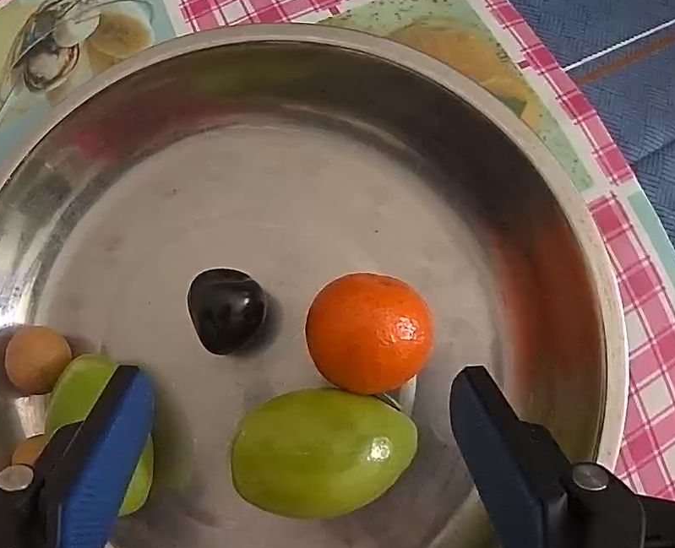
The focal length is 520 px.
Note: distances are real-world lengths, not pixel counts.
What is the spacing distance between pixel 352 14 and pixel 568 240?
132 millimetres

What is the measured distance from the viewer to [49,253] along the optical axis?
18.4cm

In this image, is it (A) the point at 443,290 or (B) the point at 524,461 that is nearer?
(B) the point at 524,461

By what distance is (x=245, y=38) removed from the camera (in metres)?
0.165

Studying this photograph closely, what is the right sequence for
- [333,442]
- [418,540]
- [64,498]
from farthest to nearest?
1. [418,540]
2. [333,442]
3. [64,498]

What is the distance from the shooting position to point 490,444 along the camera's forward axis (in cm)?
9.0

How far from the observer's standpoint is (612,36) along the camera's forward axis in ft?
0.622

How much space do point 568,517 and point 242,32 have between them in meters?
0.171

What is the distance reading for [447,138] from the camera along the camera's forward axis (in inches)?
6.49

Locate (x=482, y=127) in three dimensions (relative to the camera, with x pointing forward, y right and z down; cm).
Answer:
(15.3, 4.6, -4.5)

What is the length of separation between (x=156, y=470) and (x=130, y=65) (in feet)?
0.485

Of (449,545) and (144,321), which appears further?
(144,321)

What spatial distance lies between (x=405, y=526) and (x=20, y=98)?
254mm

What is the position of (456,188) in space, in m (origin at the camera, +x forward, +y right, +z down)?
(0.172, 0.041, -0.029)

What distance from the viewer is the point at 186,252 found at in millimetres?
185

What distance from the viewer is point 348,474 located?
13.3 cm

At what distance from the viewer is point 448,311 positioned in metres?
0.170

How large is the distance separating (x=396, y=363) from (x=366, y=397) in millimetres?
15

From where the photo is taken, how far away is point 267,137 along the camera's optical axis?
0.188 metres

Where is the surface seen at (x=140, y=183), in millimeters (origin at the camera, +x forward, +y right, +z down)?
(191, -77, -35)

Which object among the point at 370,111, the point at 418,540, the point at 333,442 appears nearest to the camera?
the point at 333,442

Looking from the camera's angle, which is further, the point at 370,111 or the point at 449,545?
the point at 370,111

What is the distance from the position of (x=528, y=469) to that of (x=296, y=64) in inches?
5.81
